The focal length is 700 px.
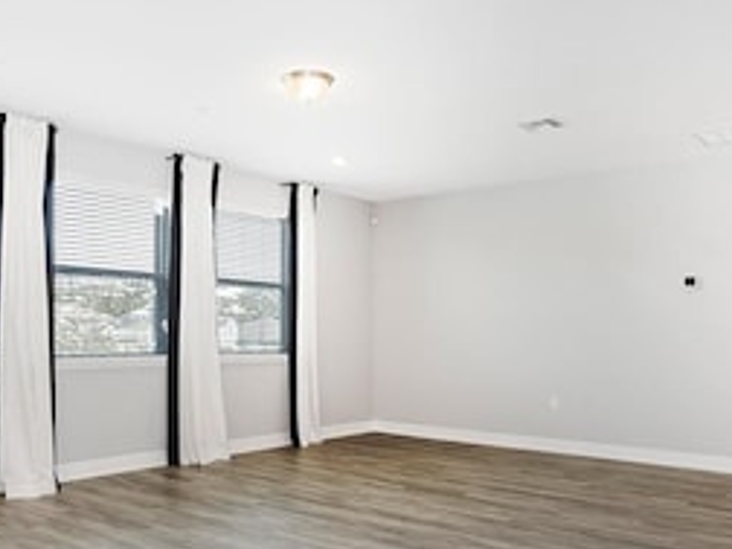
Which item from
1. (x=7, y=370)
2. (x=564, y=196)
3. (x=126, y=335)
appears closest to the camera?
(x=7, y=370)

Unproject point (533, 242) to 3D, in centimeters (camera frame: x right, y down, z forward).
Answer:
(172, -28, 750)

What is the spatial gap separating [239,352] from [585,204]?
12.5ft

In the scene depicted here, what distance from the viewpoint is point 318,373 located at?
25.5 feet

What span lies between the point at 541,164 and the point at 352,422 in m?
3.67

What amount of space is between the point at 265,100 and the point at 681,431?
15.4ft

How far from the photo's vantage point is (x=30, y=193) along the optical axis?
511 cm

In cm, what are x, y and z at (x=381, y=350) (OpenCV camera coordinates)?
(15, 98, 855)

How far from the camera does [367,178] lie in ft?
24.4

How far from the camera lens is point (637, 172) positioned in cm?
690

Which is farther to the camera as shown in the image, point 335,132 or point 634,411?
point 634,411

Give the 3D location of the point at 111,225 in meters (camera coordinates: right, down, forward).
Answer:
(-2.21, -0.39, 5.91)

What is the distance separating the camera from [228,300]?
7.03 metres

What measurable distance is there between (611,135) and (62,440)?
4999 millimetres

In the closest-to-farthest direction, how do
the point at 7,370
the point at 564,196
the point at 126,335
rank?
the point at 7,370
the point at 126,335
the point at 564,196

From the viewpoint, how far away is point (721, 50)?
13.4ft

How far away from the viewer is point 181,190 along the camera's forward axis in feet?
20.6

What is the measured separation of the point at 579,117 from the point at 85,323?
419cm

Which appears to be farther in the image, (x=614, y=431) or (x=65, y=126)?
(x=614, y=431)

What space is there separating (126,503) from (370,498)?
175cm

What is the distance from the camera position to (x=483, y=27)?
3755 mm

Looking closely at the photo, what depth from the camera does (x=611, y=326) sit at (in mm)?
6904

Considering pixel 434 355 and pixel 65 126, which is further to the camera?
pixel 434 355
